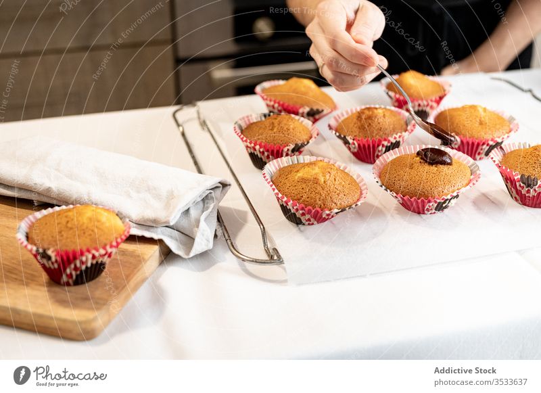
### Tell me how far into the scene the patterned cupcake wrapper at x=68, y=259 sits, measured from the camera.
Approximately 20.8 inches.

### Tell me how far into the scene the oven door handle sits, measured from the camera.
Approximately 46.3 inches.

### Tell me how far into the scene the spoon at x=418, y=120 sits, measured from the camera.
Approximately 28.5 inches.

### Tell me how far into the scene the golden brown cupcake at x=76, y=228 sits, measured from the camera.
Approximately 21.2 inches.

